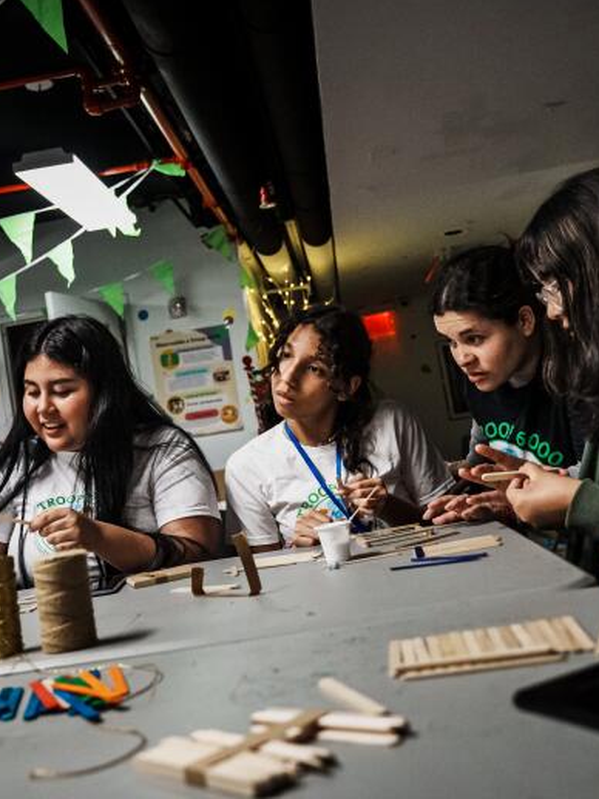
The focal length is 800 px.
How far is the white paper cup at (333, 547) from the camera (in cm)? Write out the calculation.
Edge pixels: (333, 521), (333, 568)
True size ≈ 10.5 cm
Apparent size = 568 - 521 = 47 px
Distance from the camera = focal length * true size / apparent size = 800 * 10.5 / 47 = 178.7 cm
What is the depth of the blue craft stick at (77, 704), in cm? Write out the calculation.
Edge pixels: (54, 695), (100, 714)
True size ≈ 6.0 cm
Apparent size = sqrt((100 - 54)^2 + (714 - 695)^2) = 50 px
Distance from the camera = focal length * true size / apparent size = 800 * 6.0 / 50 = 96.0 cm
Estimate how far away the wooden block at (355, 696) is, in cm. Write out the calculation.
Edge pixels: (319, 678), (387, 715)
True size ≈ 8.1 cm
Apparent size = sqrt((387 - 319)^2 + (715 - 678)^2) = 77 px
Distance from the camera = focal length * true size / apparent size = 800 * 8.1 / 77 = 84.2 cm
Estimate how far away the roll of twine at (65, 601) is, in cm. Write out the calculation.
Edge pixels: (59, 551), (71, 652)
True size ≈ 16.6 cm
Apparent size = sqrt((71 - 59)^2 + (652 - 551)^2) = 102 px
Distance from the camera = focal length * true size / apparent size = 800 * 16.6 / 102 = 130.2 cm
